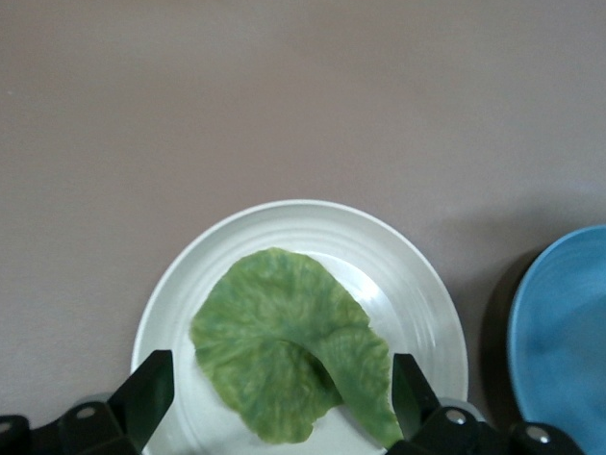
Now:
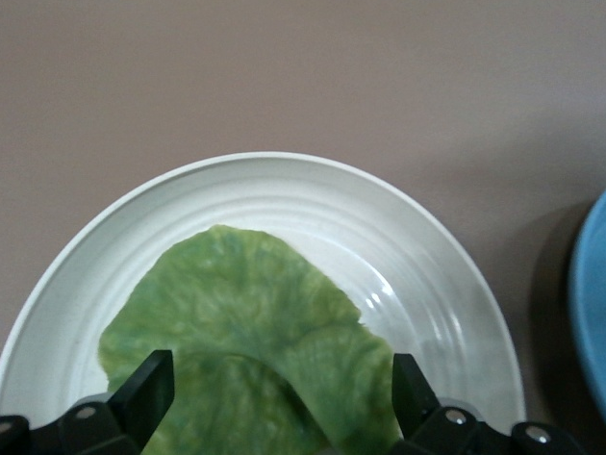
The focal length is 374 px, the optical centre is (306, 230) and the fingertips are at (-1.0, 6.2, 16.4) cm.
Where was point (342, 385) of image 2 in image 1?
[355, 366]
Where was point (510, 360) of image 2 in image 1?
[463, 361]
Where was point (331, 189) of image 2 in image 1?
[356, 229]
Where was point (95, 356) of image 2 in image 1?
[187, 332]
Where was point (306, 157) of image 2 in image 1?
[342, 207]
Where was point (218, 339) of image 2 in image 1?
[273, 329]
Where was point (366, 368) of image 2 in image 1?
[370, 357]
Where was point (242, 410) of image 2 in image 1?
[288, 377]
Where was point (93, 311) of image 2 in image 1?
[186, 301]
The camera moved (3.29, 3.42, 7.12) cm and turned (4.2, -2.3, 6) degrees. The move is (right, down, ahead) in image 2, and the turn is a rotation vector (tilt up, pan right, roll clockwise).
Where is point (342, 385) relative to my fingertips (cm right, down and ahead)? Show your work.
In image 1: (355, 366)
Lens distortion: small
With the camera's turn undone = (355, 366) rotated by (-4.2, 2.3, -6) degrees = (388, 392)
Disparity in x = 388 − 342 = 46 px
Pixels from centre = 388 − 306 = 82 px
Depth = (focal length × move right − pixels from centre × move ahead) / disparity = (374 × 3.29 − 82 × 7.12) / 46 = (1230.46 − 583.84) / 46 = 646.62 / 46 = 14.1 cm
Right of the camera = (x − centre x) × depth / focal length = (342 − 306) × 14.1 / 374 = 1.4 cm
Down from the camera = (y − centre y) × depth / focal length = (385 − 230) × 14.1 / 374 = 5.8 cm
From the fingertips = (right, down, depth) − fingertips = (1.4, 5.8, 14.1) − (-1.0, 6.2, 16.4) = (2.4, -0.4, -2.3) cm
Between the fingers? maybe
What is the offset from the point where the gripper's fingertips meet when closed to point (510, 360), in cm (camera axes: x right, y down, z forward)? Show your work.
In image 1: (463, 361)
Lens distortion: small, but the shift is too small to rely on once the turn is undone
Depth by eye ≈ 15.8 cm
Right of the camera = (x − centre x) × depth / focal length = (510 − 306) × 15.8 / 374 = 8.6 cm
Down from the camera = (y − centre y) × depth / focal length = (360 − 230) × 15.8 / 374 = 5.5 cm
From the fingertips = (right, down, depth) − fingertips = (8.6, 5.5, 15.8) − (-1.0, 6.2, 16.4) = (9.6, -0.7, -0.6) cm
Between the fingers? no
